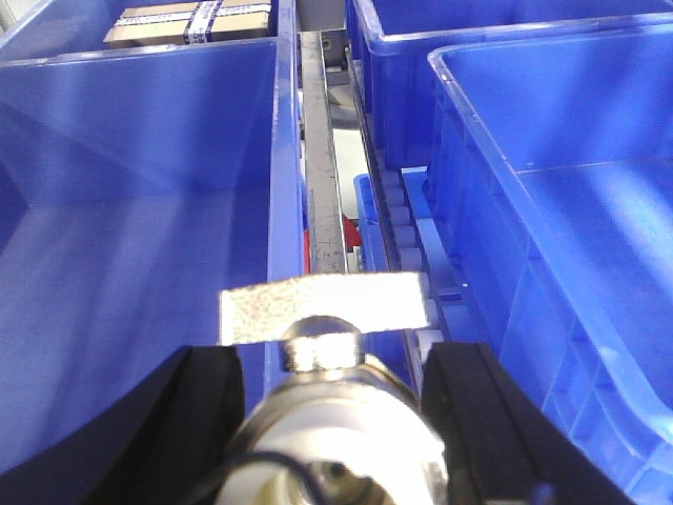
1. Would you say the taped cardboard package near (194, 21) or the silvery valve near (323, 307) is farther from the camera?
The taped cardboard package
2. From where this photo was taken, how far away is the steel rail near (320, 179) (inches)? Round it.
Around 24 in
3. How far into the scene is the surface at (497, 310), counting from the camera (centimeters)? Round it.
Around 41 cm
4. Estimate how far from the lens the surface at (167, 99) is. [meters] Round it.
Around 0.54 m
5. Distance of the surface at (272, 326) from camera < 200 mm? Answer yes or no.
Yes
